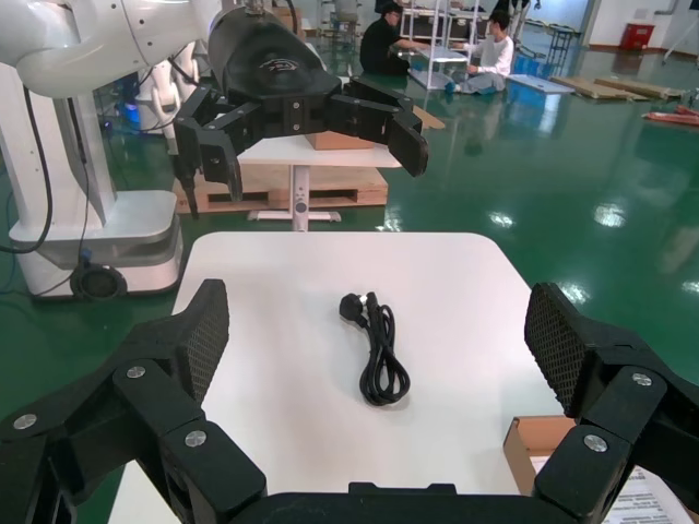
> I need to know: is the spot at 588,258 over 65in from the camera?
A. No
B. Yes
B
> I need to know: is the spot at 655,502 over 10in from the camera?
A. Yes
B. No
A
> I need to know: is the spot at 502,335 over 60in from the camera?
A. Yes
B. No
B
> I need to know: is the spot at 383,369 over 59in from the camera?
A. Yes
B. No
B
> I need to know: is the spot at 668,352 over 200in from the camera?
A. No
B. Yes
A
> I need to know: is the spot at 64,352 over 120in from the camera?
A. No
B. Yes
A
